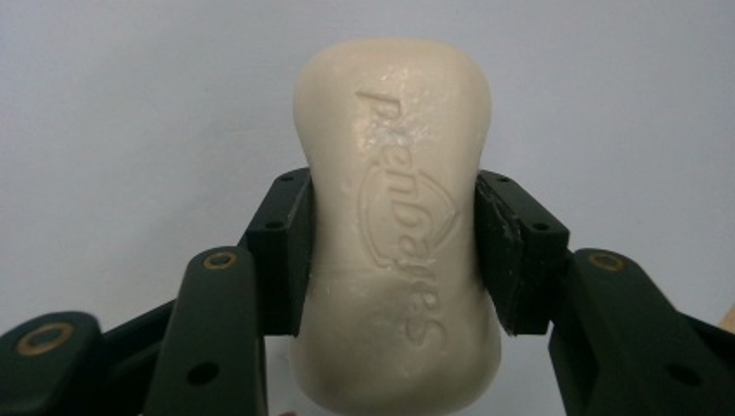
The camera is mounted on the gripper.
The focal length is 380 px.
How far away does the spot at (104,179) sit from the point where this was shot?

roughly 5.3 in

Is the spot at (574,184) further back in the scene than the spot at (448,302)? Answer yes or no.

yes

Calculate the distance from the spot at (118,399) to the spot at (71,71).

roughly 5.4 in

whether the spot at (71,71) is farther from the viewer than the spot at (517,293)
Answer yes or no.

yes

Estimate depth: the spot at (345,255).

roughly 3.3 in

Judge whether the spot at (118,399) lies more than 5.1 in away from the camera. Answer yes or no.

no

